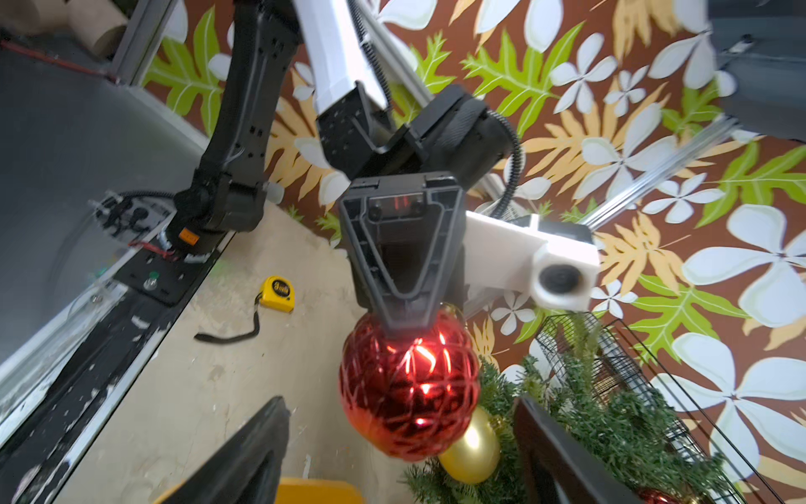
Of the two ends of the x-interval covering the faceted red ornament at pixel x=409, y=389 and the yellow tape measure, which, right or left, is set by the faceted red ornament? right
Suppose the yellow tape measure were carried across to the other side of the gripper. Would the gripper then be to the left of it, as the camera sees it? yes
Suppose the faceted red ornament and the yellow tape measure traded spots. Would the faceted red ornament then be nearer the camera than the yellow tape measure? no
